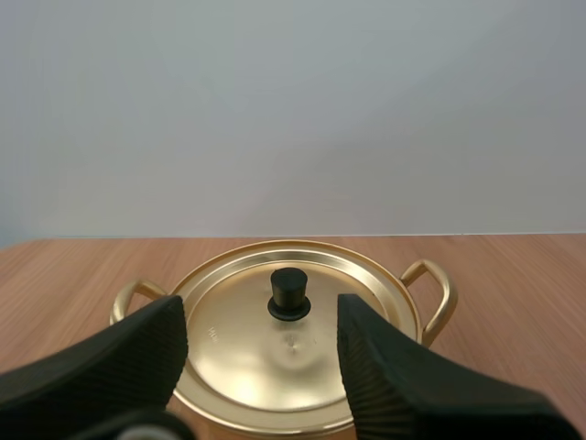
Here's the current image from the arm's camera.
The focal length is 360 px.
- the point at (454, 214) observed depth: 44 cm.
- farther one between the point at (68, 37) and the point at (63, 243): The point at (63, 243).
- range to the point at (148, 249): 43 cm.
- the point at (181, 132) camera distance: 39 cm.
